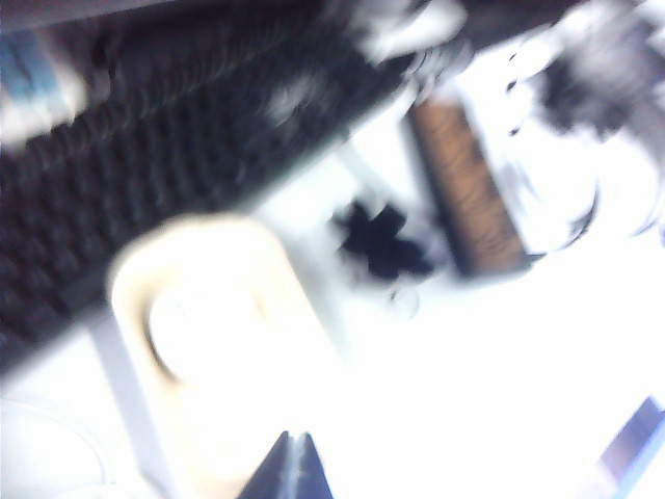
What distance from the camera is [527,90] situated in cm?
58.1

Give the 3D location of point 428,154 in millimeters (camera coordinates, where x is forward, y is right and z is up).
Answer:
(455, 84, 93)

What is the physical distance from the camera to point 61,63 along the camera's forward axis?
1.291ft

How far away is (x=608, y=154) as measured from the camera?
57.3cm

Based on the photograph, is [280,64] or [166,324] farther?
[280,64]

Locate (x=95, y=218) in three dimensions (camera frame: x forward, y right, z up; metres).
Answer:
(0.332, -0.172, 0.022)

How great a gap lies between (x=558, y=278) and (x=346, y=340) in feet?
0.78

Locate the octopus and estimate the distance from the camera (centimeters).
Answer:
(383, 238), 43.7 centimeters

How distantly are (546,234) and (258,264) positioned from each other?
310 millimetres

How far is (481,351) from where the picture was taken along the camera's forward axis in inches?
16.37

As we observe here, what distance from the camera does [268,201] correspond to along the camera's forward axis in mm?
421

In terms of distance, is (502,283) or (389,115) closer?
(502,283)

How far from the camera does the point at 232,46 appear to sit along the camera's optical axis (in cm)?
42.0

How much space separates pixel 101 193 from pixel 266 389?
185 millimetres

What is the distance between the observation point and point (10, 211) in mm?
315

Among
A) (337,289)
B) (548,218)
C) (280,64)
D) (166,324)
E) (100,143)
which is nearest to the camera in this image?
(166,324)

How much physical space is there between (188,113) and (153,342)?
7.37 inches

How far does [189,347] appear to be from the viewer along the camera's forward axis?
30.0 centimetres
